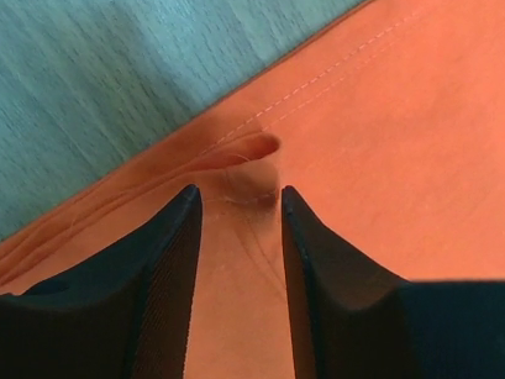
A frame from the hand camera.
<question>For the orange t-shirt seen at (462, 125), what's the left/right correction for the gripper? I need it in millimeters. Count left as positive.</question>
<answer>-90</answer>
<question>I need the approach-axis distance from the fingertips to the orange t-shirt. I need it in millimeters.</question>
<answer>50</answer>
